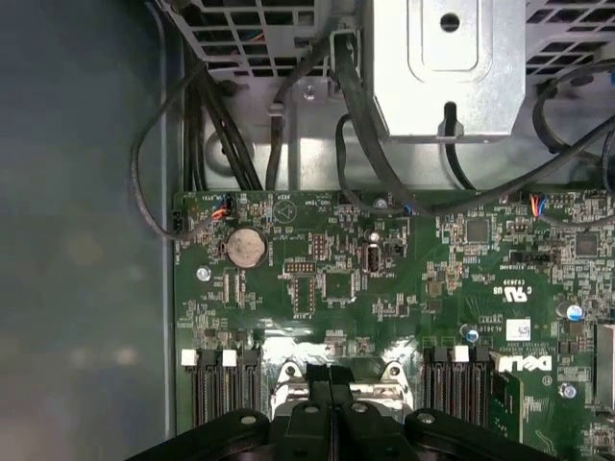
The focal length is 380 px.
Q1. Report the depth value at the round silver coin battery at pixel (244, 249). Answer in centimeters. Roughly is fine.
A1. About 20 centimeters.

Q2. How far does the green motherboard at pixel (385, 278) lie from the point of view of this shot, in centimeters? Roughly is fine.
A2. Roughly 20 centimeters.

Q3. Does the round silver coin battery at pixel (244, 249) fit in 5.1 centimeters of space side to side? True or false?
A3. True

